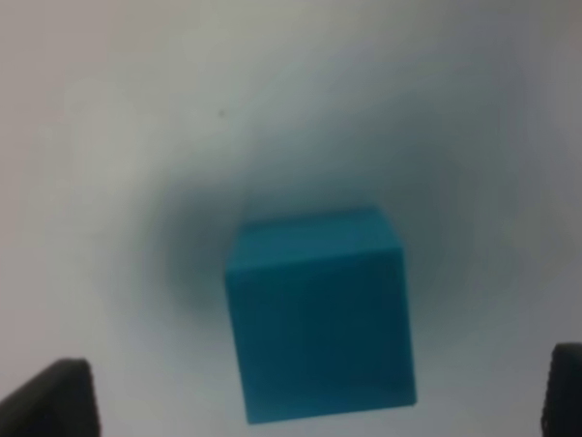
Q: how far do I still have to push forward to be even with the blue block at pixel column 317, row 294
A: Approx. 1.1 centimeters.
